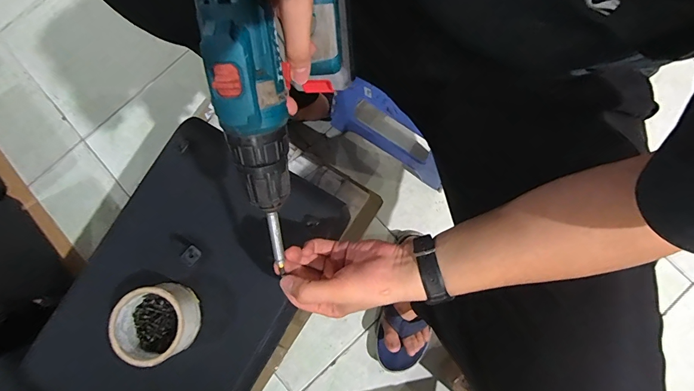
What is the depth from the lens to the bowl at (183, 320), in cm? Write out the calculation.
Edges: (108, 324), (201, 324)
Actual span across the line of sight ≈ 11.3 cm
Span in the image = 201 - 108 = 93 px
Focal length ≈ 370 px
Distance from the camera = focal length * actual span / span in the image = 370 * 11.3 / 93 = 45.0 cm
